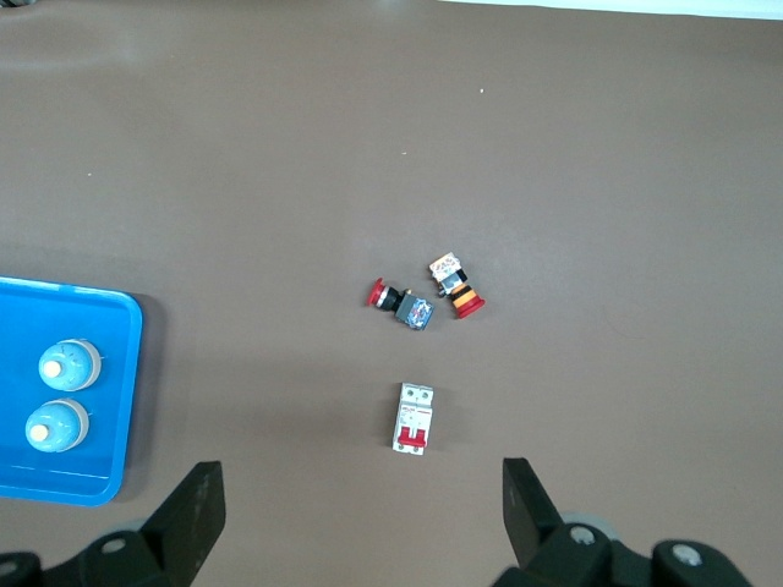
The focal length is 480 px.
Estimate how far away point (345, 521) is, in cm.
59.5
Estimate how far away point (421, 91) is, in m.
0.602
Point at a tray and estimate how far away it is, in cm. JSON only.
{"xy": [42, 314], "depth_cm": 59.4}
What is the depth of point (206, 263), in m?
0.600
